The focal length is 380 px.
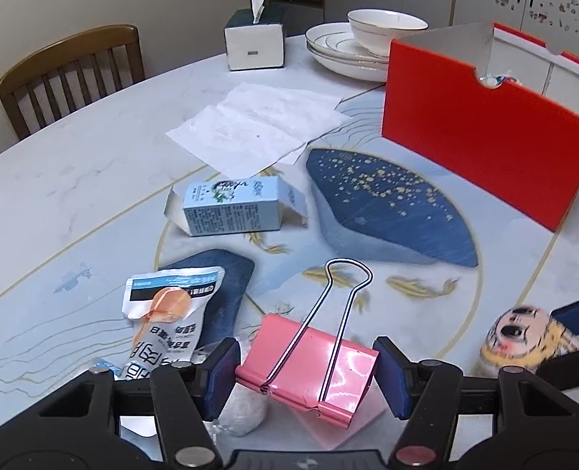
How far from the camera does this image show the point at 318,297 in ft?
0.806

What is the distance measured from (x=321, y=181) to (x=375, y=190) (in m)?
0.048

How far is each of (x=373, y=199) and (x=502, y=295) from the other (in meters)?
0.133

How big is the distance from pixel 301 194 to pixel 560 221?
22.9cm

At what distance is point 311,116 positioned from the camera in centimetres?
41.4

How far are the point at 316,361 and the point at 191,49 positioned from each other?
4.344 ft

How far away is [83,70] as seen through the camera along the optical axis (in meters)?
0.951

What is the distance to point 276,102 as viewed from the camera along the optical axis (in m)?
0.441

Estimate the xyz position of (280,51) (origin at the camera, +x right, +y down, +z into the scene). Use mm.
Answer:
(-16, -276, 521)

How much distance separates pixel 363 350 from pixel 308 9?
295.6 cm

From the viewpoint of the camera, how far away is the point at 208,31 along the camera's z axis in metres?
1.199

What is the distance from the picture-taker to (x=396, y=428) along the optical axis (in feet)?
0.589

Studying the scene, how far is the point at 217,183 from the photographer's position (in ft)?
0.929

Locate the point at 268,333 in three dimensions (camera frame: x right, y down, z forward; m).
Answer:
(-0.009, 0.040, 0.151)

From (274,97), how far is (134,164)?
19.3cm

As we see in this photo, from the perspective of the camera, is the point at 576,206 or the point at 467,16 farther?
the point at 467,16

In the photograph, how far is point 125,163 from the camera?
37.3cm

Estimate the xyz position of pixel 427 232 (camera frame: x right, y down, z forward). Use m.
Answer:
(0.108, -0.003, 0.282)

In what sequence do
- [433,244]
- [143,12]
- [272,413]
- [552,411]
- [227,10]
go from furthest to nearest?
1. [227,10]
2. [143,12]
3. [433,244]
4. [272,413]
5. [552,411]

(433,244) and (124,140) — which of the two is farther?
(124,140)

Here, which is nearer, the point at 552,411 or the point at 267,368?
the point at 552,411

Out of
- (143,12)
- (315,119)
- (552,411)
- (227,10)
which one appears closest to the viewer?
(552,411)

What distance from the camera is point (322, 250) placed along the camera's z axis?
274 millimetres
